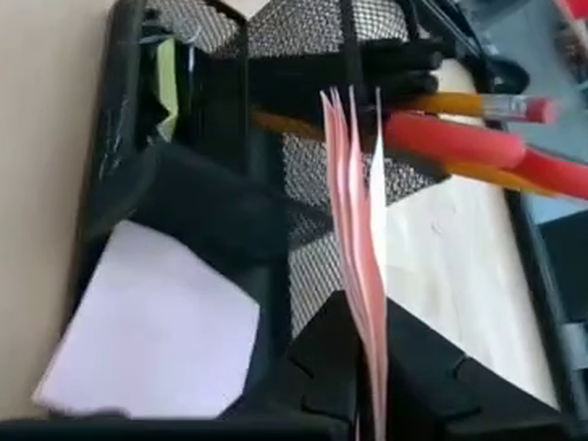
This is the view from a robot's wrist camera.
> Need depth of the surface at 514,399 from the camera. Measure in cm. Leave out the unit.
6.0
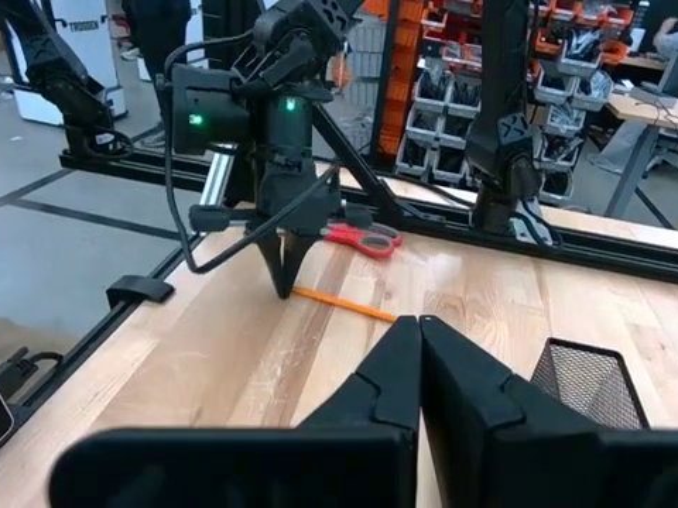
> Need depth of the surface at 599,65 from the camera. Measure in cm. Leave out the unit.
179.2
